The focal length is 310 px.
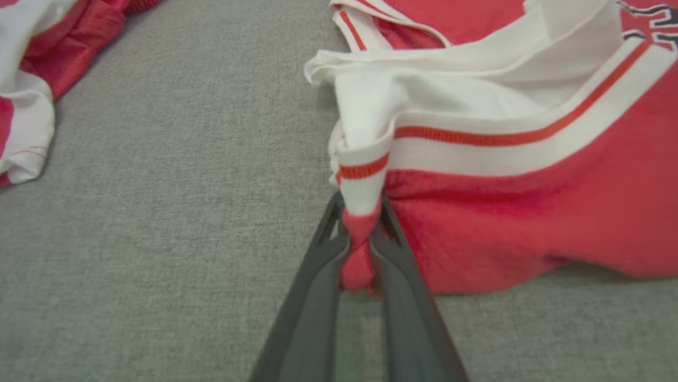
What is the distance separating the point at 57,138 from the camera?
164 millimetres

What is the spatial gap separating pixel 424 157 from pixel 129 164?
0.439ft

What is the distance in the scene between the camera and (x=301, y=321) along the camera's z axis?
0.063 metres

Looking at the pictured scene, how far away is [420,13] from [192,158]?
0.146 metres

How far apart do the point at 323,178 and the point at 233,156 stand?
0.145 feet

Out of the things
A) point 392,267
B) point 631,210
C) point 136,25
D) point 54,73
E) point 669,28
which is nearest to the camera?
point 392,267

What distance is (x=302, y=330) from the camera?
0.203 ft

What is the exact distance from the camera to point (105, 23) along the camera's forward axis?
20.1cm

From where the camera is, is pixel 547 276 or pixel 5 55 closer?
pixel 547 276

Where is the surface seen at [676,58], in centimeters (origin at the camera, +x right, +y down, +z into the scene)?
(13.8, -5.4, 11.4)

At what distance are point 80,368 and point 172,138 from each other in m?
0.098

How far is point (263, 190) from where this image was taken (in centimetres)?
12.9

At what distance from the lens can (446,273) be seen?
0.100 metres

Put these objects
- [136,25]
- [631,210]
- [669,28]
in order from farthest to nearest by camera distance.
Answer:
1. [136,25]
2. [669,28]
3. [631,210]

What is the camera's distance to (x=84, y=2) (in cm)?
19.1

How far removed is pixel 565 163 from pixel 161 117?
0.183 m

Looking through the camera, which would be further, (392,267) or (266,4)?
(266,4)

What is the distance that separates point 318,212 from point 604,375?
0.340 feet

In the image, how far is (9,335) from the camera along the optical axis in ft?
0.371

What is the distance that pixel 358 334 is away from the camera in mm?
99

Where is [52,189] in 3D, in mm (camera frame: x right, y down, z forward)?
(-135, -1, 146)

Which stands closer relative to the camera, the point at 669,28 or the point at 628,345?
the point at 628,345

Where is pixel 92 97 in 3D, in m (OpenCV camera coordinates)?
(-0.143, -0.054, 0.179)
